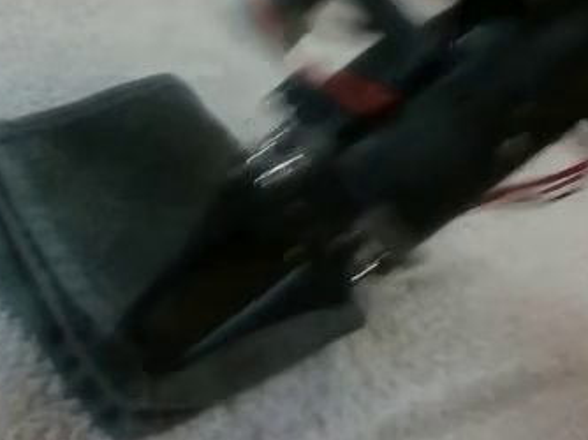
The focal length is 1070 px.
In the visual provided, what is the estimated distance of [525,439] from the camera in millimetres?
437

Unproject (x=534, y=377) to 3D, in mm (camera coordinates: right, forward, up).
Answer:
(102, 460, -67)

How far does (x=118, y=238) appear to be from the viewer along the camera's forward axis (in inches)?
13.51

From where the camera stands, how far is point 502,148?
11.35 inches

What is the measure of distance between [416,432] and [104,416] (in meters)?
0.130

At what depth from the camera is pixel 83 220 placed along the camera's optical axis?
0.341 metres

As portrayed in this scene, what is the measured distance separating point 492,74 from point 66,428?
0.533 ft

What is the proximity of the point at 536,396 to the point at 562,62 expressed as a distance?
20.7 centimetres

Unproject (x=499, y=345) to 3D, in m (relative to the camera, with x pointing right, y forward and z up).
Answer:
(0.087, 0.460, -0.054)

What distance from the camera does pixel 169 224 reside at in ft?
1.174

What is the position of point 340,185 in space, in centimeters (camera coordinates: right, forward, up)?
(1.3, 29.0, 0.9)

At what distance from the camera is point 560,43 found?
0.286 m

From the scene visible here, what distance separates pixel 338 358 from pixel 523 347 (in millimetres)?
103

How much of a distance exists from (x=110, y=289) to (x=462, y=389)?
6.66 inches

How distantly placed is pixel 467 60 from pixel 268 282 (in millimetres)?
81

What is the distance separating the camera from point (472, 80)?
11.32 inches

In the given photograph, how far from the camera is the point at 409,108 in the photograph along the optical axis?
29.1cm

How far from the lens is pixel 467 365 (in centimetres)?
44.2
